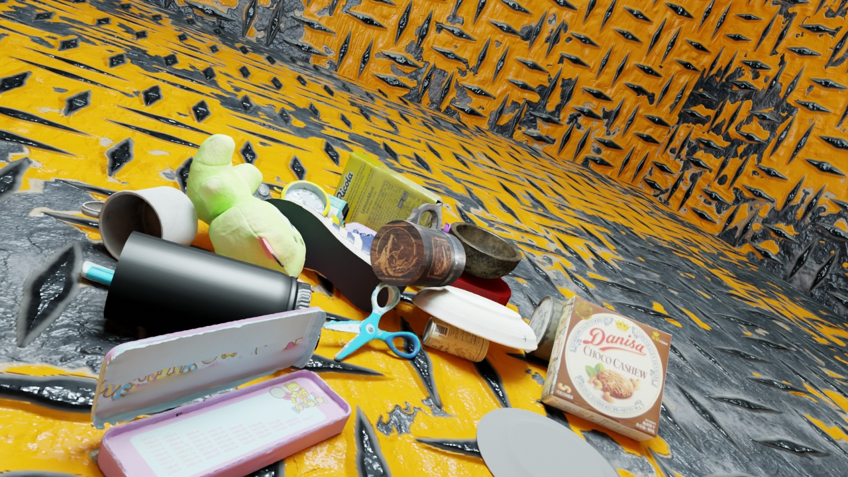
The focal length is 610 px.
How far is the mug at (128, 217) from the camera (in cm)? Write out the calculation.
Edges: (98, 229), (195, 209)
Real size parallel to the image plane ≈ 11.3 cm
Apparent size = √((195 − 98)² + (229 − 209)²) = 99 px
Distance from the camera = focal length × real size ÷ apparent size = 610 × 11.3 ÷ 99 = 69.6 cm
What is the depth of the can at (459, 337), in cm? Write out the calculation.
Edges: (425, 329), (487, 352)
Real size parallel to the image plane ≈ 8.5 cm
Apparent size = √((487 − 425)² + (352 − 329)²) = 66 px
Distance from the camera = focal length × real size ÷ apparent size = 610 × 8.5 ÷ 66 = 78.6 cm
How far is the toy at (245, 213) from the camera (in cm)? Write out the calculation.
Edges: (207, 138), (298, 277)
Real size parallel to the image plane ≈ 20.4 cm
Apparent size = √((298 − 207)² + (277 − 138)²) = 166 px
Distance from the camera = focal length × real size ÷ apparent size = 610 × 20.4 ÷ 166 = 75.0 cm
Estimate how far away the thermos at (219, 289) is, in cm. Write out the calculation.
Edges: (120, 253), (308, 306)
Real size parallel to the image plane ≈ 19.5 cm
Apparent size = √((308 − 120)² + (306 − 253)²) = 195 px
Distance from the camera = focal length × real size ÷ apparent size = 610 × 19.5 ÷ 195 = 61.0 cm
